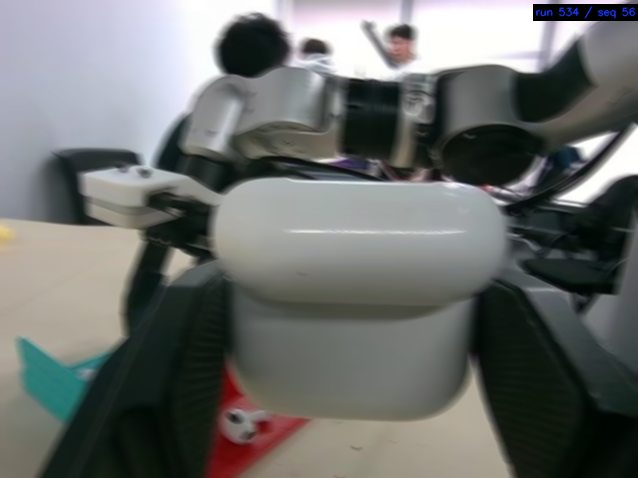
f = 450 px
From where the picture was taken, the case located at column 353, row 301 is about 8 cm away.
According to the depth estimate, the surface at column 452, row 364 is 9 cm from the camera.
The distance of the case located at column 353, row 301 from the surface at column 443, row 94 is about 27 cm.
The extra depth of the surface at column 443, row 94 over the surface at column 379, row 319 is 22 cm.
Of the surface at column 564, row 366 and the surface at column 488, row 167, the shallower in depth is the surface at column 564, row 366.
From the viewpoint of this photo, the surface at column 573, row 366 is 6 cm away.
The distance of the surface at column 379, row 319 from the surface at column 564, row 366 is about 3 cm.
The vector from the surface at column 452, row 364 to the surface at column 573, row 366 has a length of 3 cm.
